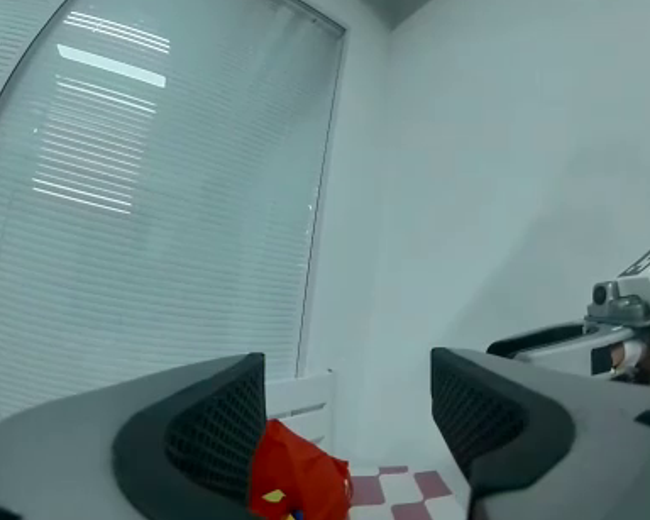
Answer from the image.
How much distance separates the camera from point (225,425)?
0.070 metres

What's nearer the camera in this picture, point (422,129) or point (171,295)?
Point (171,295)

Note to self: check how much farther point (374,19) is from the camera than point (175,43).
0.448 metres

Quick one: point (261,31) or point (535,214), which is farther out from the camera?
Point (261,31)

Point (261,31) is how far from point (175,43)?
0.347 metres

